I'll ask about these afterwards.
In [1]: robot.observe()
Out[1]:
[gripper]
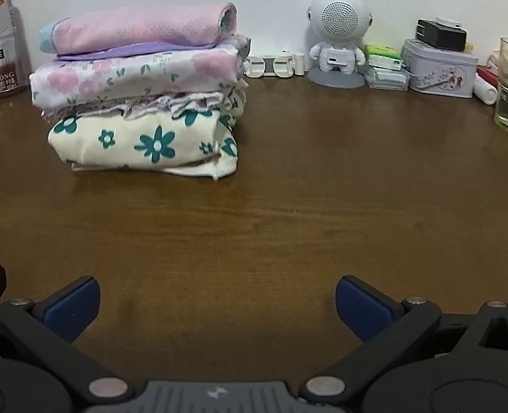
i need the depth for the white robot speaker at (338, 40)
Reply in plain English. I'd say 44.6 centimetres.
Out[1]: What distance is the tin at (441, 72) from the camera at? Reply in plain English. Somewhere near 44.1 centimetres.
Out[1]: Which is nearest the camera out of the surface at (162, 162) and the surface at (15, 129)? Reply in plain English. The surface at (162, 162) is nearer the lens.
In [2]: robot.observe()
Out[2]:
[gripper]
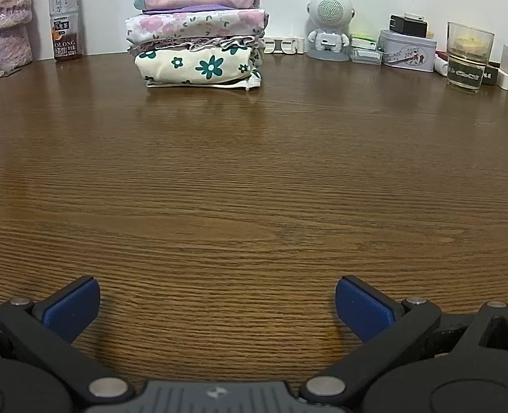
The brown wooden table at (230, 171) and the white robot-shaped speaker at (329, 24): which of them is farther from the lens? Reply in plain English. Farther: the white robot-shaped speaker
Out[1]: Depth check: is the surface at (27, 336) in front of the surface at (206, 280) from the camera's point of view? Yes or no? Yes
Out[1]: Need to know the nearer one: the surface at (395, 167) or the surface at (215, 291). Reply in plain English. The surface at (215, 291) is closest.
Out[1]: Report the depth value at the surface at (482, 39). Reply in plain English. It's 46.8 centimetres away.
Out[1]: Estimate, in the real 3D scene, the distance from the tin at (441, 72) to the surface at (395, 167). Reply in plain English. approx 24.1 centimetres
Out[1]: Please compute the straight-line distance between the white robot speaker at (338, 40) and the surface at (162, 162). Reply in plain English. It's about 30.5 centimetres.
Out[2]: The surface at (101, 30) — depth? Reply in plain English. The surface at (101, 30) sits about 67.9 centimetres away.
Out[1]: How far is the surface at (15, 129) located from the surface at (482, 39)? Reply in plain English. Close to 69.1 centimetres.
